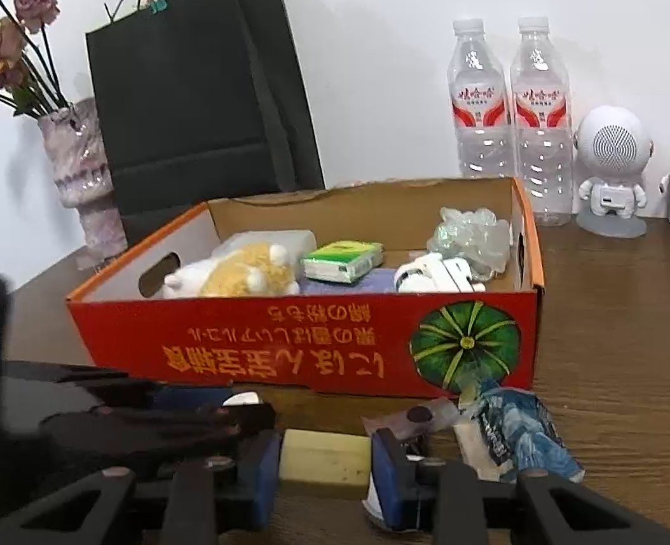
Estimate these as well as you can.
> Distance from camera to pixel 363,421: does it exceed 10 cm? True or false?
True.
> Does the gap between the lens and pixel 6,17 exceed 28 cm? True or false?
True.
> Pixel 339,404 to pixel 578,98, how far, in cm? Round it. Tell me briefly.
Around 42 cm.
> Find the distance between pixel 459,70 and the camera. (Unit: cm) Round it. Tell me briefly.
Around 45 cm.
